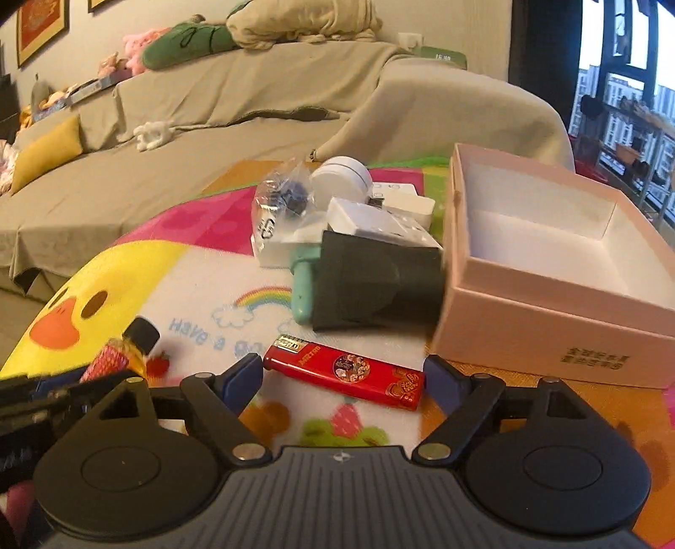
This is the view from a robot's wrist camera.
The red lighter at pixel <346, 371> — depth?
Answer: 152 millimeters.
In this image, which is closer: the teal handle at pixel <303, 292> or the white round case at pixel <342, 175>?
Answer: The teal handle.
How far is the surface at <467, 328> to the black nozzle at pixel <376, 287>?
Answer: 52 millimeters.
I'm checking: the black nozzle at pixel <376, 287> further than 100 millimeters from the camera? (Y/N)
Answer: Y.
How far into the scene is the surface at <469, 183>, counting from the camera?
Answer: 278 millimeters.
